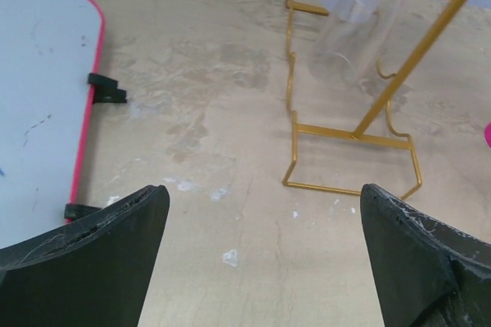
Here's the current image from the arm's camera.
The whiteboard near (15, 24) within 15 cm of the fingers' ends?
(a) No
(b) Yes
a
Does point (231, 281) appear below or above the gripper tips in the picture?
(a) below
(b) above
a
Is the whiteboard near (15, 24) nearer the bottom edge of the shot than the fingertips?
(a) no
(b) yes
a
